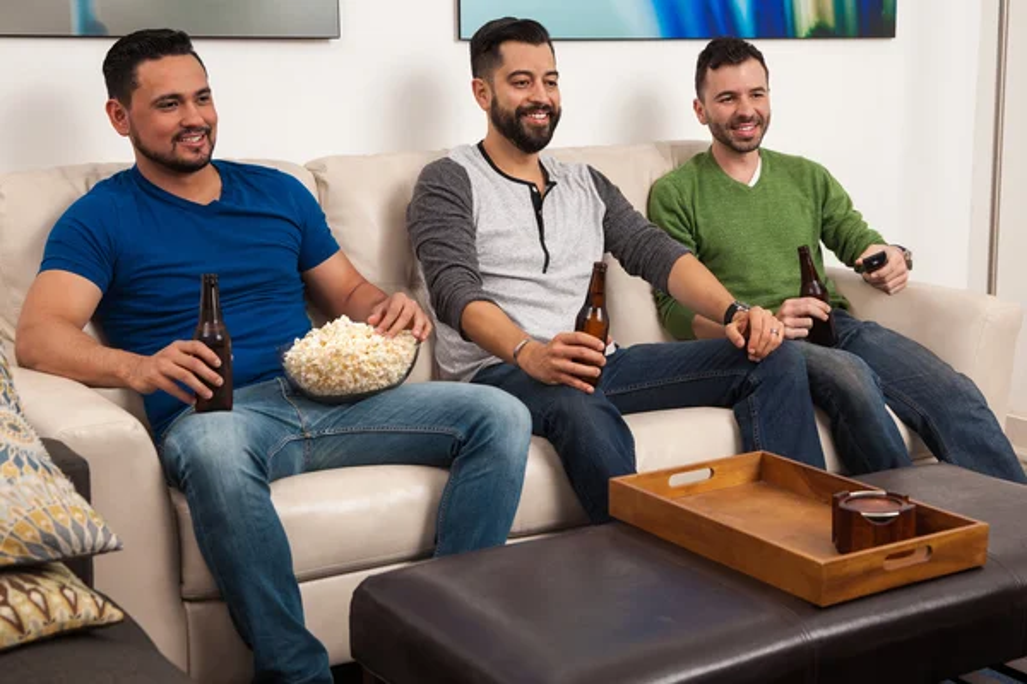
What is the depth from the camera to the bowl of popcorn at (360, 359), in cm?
241.0
